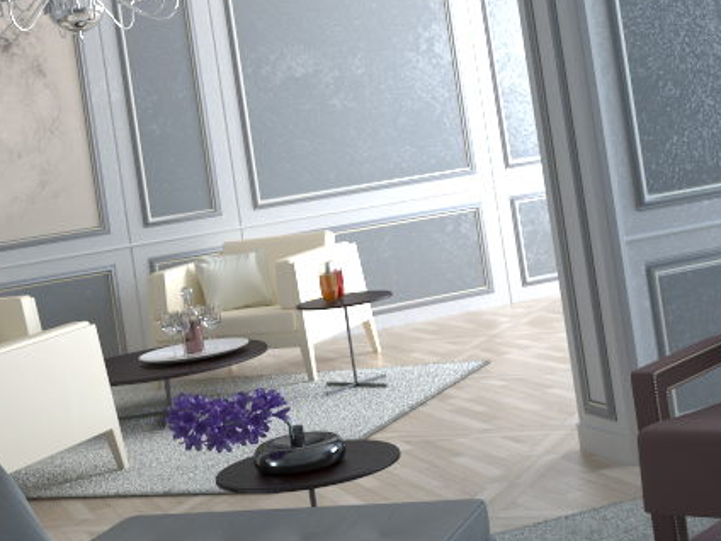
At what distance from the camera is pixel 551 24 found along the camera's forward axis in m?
4.51

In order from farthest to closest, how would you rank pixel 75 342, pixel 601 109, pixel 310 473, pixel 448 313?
pixel 448 313 → pixel 75 342 → pixel 601 109 → pixel 310 473

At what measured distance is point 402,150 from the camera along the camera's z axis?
8.17m

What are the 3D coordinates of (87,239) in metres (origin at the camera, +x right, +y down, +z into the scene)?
(-1.38, -0.16, 7.60)

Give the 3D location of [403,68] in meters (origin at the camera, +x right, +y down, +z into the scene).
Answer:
(0.24, -1.09, 8.15)

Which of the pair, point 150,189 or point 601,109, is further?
point 150,189

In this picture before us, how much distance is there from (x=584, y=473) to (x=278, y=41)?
13.0 feet

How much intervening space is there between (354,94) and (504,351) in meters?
1.87

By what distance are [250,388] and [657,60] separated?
9.53 ft

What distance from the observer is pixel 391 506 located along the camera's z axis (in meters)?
3.04

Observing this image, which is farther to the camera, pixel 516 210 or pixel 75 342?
pixel 516 210

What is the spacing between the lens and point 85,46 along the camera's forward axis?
297 inches

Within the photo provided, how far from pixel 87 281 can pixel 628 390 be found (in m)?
3.76

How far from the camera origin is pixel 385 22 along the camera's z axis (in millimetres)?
8108

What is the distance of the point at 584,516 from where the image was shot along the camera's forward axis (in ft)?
13.3

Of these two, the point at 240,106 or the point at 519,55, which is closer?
the point at 240,106

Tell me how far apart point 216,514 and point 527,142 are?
5531 mm

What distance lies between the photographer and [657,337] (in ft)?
15.0

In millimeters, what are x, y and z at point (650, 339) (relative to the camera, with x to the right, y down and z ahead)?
(863, 201, 4560)

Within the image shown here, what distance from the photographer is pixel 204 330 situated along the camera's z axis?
6966mm

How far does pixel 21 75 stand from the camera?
7451 mm

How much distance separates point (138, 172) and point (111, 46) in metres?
0.66

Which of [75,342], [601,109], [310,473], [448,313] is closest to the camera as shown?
[310,473]
